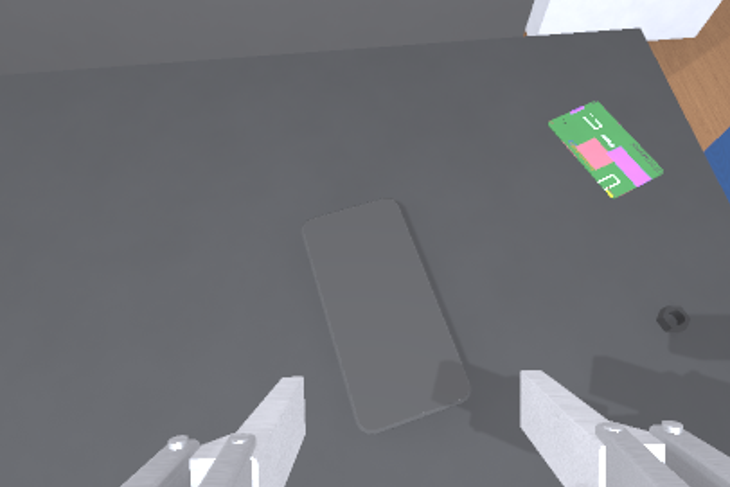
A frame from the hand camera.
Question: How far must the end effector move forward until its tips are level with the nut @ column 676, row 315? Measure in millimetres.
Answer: roughly 127 millimetres

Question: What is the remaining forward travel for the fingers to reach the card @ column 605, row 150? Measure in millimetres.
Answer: roughly 194 millimetres

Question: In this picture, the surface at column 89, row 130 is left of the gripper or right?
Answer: left

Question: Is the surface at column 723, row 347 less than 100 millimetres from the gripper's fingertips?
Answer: no

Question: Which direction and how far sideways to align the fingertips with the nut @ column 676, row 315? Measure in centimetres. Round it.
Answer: right 19 centimetres

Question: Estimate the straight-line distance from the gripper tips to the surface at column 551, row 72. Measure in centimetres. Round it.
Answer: roughly 35 centimetres

